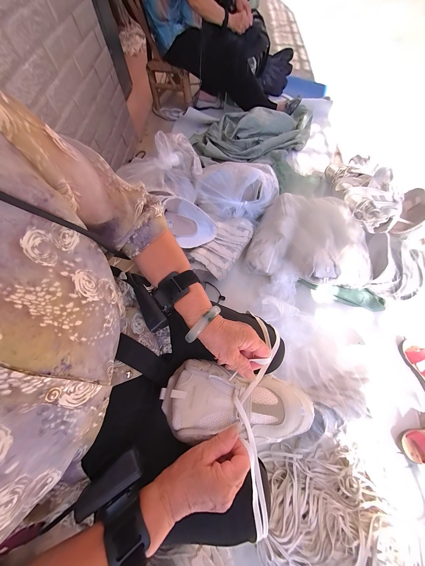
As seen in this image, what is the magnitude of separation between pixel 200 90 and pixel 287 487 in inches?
79.54

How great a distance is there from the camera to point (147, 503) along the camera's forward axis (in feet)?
0.71

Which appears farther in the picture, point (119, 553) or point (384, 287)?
point (384, 287)

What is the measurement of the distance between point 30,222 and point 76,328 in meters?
0.09

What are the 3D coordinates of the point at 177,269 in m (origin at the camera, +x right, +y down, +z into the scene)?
(-0.048, -0.018, 0.277)

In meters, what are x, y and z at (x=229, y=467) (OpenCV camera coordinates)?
(0.021, 0.225, 0.243)

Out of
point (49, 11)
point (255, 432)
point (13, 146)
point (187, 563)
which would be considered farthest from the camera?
point (49, 11)

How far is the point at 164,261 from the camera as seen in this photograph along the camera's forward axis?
0.893 feet

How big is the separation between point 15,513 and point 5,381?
10.8 cm

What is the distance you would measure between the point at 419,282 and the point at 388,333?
0.768ft

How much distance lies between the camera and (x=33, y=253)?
6.12 inches

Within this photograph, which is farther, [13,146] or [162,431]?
[162,431]

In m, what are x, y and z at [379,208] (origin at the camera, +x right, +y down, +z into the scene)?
(0.634, -0.282, 0.755)

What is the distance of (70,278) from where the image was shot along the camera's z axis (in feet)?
0.59

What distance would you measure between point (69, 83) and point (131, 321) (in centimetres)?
93.0

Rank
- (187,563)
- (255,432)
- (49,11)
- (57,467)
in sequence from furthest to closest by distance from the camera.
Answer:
1. (49,11)
2. (187,563)
3. (255,432)
4. (57,467)

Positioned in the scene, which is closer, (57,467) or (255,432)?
(57,467)

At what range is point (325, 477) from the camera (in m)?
0.61

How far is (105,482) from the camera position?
0.23 metres

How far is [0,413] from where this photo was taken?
5.29 inches

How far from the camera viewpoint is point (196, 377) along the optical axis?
31.8cm

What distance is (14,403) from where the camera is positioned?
0.14 m

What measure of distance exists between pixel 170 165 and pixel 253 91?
939mm
